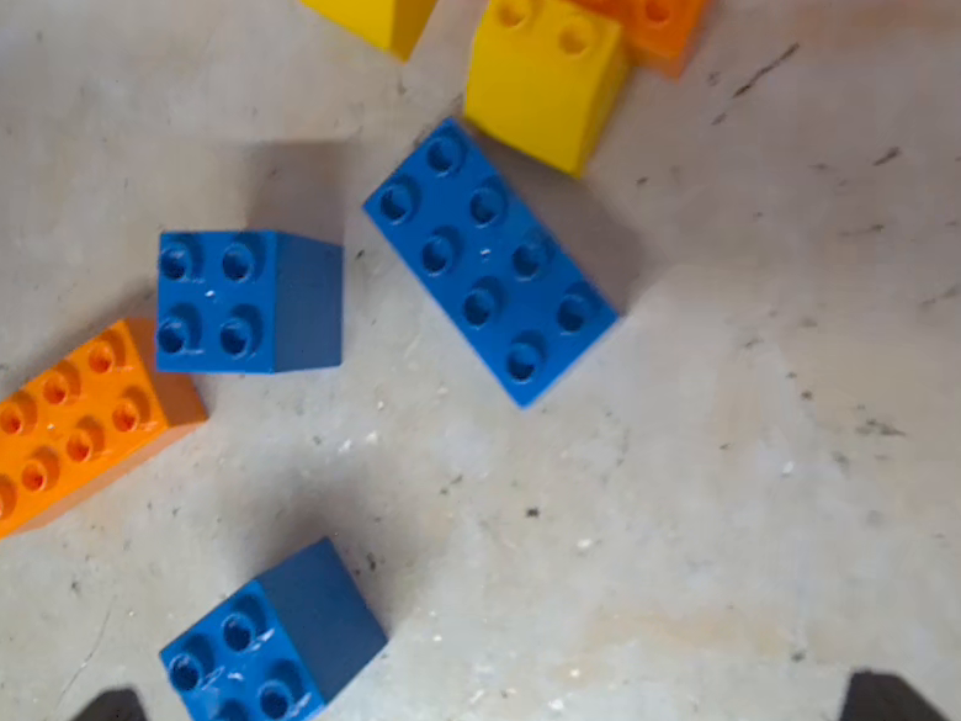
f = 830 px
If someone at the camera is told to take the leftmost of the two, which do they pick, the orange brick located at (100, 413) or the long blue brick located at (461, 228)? the orange brick
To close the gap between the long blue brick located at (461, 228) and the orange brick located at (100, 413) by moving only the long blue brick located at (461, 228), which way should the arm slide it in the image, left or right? left
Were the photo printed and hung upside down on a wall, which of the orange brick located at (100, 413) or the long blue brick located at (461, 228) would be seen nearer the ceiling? the orange brick
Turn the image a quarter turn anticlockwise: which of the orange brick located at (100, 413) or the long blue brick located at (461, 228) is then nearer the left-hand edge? the long blue brick
